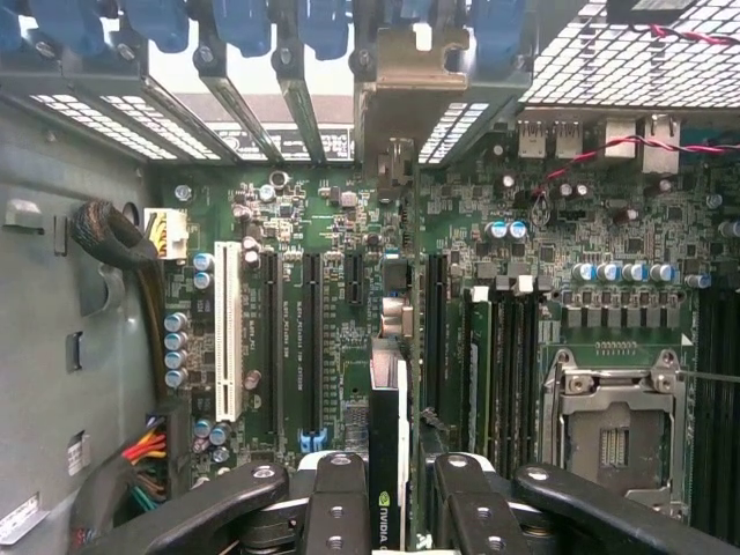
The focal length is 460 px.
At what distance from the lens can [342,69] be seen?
11.9 centimetres

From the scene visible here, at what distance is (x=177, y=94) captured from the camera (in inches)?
5.29

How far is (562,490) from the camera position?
92 millimetres

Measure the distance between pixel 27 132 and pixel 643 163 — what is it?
0.238 m

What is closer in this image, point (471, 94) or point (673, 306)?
point (471, 94)

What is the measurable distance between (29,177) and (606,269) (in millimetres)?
241

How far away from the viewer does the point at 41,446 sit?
151 mm

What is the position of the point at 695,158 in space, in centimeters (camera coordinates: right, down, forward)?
(16.8, -6.4, 23.2)

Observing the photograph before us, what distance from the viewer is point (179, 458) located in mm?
213

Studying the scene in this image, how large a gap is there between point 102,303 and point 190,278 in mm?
48

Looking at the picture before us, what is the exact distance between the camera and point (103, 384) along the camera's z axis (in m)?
0.187

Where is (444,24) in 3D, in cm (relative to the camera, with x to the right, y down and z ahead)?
(1.9, -6.5, 11.4)

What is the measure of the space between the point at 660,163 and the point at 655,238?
47 mm

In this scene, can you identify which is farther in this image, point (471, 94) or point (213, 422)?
point (213, 422)

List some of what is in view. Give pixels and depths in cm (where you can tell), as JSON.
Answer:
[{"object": "processor socket", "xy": [614, 435], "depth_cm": 23.5}, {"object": "gpu", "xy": [389, 439]}, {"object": "motherboard", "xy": [337, 219], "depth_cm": 22.8}, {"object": "pale metal bracket", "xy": [411, 80], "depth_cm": 11.7}]

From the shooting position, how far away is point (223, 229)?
0.743ft

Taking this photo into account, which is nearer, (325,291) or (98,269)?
(98,269)

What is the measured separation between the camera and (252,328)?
0.228 metres
